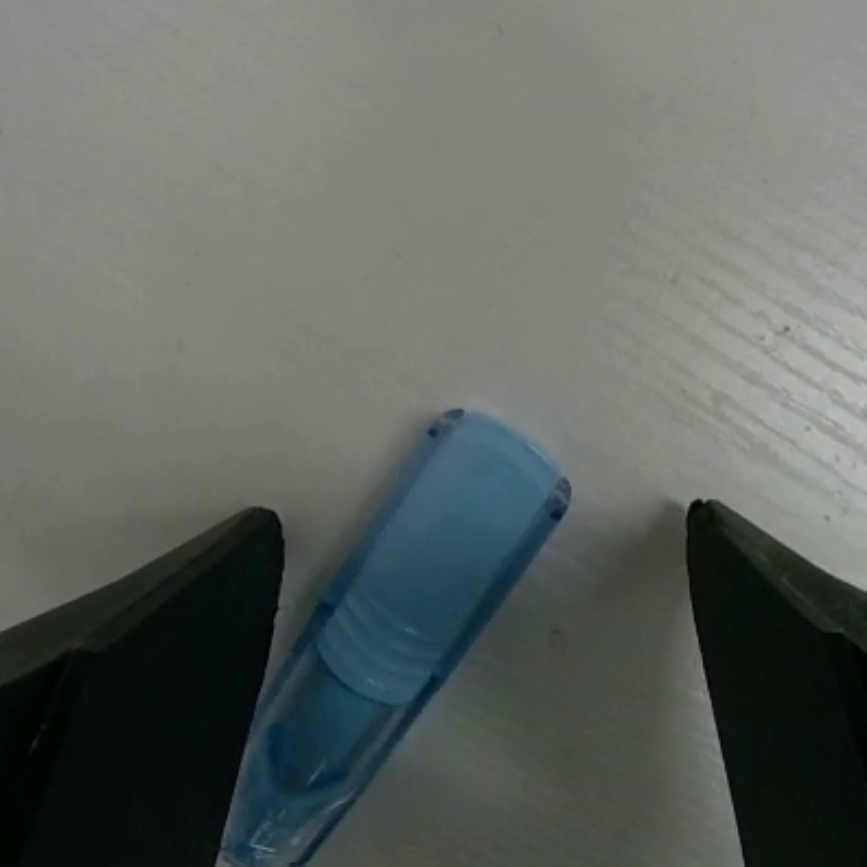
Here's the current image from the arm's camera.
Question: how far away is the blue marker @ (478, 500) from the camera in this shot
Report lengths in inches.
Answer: 5.5 in.

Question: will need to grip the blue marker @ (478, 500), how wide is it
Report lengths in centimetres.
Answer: 2.4 cm.

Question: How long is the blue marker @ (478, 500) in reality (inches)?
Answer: 3.3 in.

